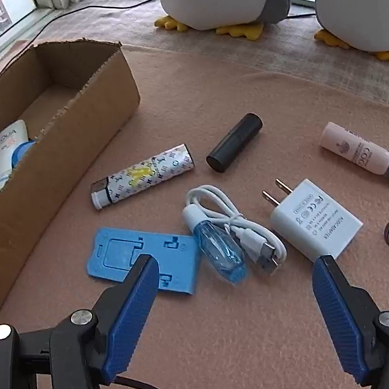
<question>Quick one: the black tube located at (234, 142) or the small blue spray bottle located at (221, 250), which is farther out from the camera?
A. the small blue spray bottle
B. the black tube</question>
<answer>B</answer>
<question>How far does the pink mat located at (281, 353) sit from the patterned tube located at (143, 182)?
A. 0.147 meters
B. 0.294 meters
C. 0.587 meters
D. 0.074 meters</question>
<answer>A</answer>
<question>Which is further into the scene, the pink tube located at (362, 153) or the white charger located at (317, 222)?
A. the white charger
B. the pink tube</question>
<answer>B</answer>
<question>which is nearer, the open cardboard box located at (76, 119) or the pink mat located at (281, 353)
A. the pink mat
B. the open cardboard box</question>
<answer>A</answer>
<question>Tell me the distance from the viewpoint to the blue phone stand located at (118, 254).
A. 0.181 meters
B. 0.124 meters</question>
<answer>A</answer>
